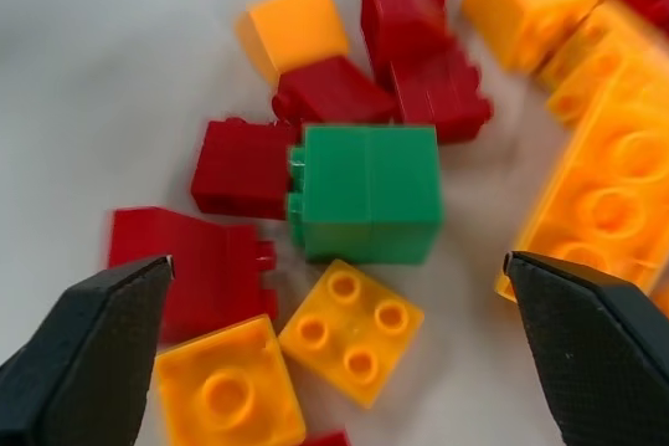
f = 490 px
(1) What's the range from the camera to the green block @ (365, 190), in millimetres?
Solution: 125 mm
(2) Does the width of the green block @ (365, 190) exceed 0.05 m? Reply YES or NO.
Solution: NO
